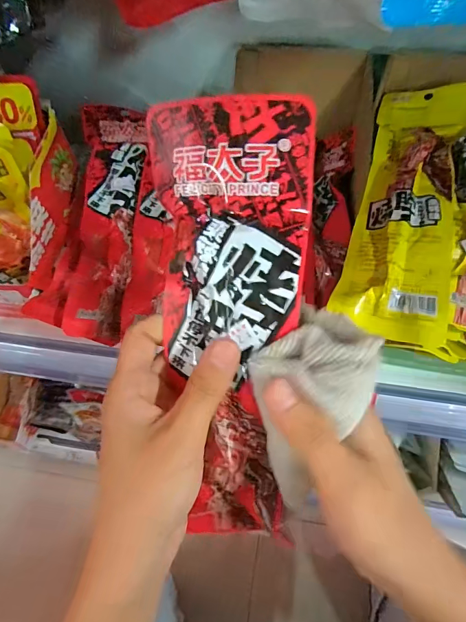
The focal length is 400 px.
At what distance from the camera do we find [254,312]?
189 mm

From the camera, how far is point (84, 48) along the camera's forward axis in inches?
15.88

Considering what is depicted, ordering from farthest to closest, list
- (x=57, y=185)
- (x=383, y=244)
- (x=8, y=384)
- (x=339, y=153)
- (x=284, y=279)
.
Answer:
(x=8, y=384), (x=339, y=153), (x=57, y=185), (x=383, y=244), (x=284, y=279)

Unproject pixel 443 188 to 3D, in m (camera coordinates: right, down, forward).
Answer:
(0.163, -0.095, 0.307)

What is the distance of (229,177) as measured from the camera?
0.565 feet

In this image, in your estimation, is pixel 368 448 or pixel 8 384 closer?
pixel 368 448

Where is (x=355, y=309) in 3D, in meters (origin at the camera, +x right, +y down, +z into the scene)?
(0.085, -0.001, 0.274)

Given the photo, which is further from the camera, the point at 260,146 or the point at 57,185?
the point at 57,185

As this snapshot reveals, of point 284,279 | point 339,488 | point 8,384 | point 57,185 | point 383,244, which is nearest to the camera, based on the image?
point 339,488

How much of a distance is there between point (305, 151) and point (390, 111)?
9.99 inches

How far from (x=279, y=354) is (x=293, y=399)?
0.071 ft

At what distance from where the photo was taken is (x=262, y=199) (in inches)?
6.76

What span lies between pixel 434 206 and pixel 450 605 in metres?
0.248

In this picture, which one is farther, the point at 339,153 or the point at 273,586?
the point at 273,586

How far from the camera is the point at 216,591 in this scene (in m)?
0.693

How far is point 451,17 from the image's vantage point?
196 mm

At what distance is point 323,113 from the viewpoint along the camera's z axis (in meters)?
0.395

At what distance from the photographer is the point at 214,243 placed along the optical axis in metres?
0.184

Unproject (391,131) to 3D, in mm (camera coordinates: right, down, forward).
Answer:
(140, -159, 350)

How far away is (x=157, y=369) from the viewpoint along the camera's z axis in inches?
8.46

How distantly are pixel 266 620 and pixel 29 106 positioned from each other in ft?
2.696

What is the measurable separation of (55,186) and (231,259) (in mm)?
243
